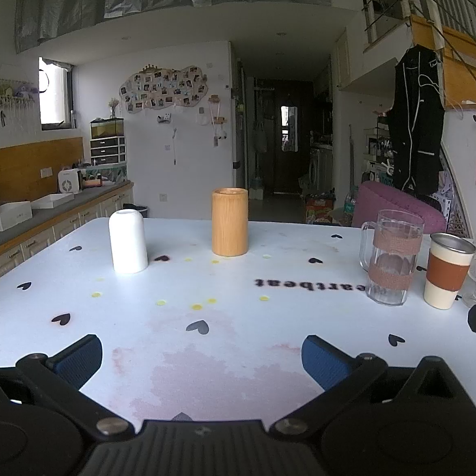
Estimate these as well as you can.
Someone named the side of the white cup @ (128, 241) that the bamboo cup @ (230, 222) is on and got it wrong. Which side did they name, left or right?
Answer:
left
Moving from the bamboo cup @ (230, 222) to the white cup @ (128, 241), does the horizontal pixel coordinate increase?
Answer:
no
